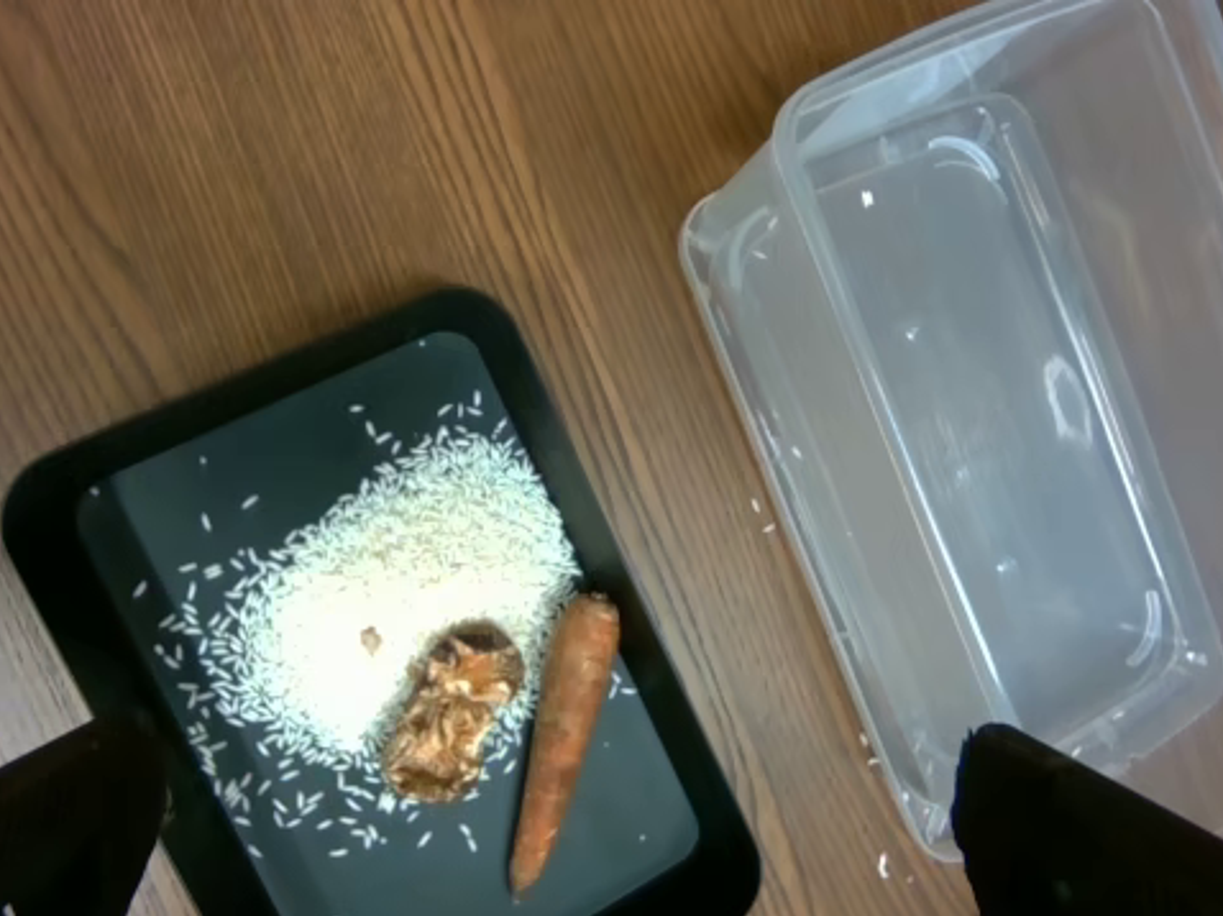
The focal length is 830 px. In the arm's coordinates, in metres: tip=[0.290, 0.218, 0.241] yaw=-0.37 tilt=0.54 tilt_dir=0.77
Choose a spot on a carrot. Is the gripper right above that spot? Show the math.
Carrot: at (587, 630)
Spot straight below the gripper: (413, 564)
Error right in the picture ~ 0.065 m
Error up in the picture ~ -0.025 m
Picture right, in the arm's axes = (cos(yaw), sin(yaw)) = (cos(-0.37), sin(-0.37)) = (0.932, -0.362)
Picture up, in the arm's axes = (-sin(yaw), cos(yaw)) = (0.362, 0.932)
Move = error right * picture right + error up * picture up = 0.065 * (0.932, -0.362) + (-0.025) * (0.362, 0.932) = (0.052, -0.047) m
Goal = tip + move = (0.290, 0.218) + (0.052, -0.047) = (0.342, 0.171) m
Distance to move = sqrt(0.052**2 + (-0.047)**2) = 0.070 m
Lined up (within 0.02 m)? 0.070 >= 0.02, so no
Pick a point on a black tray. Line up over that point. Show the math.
Black tray: at (108, 502)
Spot straight below the gripper: (413, 564)
Error right in the picture ~ -0.113 m
Error up in the picture ~ 0.024 m
Picture right, in the arm's axes = (cos(yaw), sin(yaw)) = (cos(-0.37), sin(-0.37)) = (0.932, -0.362)
Picture up, in the arm's axes = (-sin(yaw), cos(yaw)) = (0.362, 0.932)
Move = error right * picture right + error up * picture up = -0.113 * (0.932, -0.362) + 0.024 * (0.362, 0.932) = (-0.097, 0.063) m
Goal = tip + move = (0.290, 0.218) + (-0.097, 0.063) = (0.193, 0.281) m
Distance to move = sqrt((-0.097)**2 + 0.063**2) = 0.116 m
Already lined up (within 0.02 m)? 0.116 >= 0.02, so no
